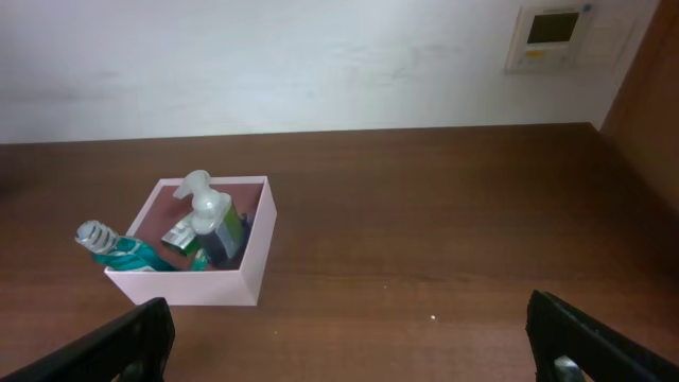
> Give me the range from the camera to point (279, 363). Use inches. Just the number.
17.5
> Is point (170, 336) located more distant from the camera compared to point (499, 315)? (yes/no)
No.
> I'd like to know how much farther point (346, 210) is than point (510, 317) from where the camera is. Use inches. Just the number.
6.8
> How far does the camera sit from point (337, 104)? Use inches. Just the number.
31.3
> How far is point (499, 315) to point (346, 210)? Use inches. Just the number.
11.8
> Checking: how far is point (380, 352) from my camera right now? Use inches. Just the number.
17.5
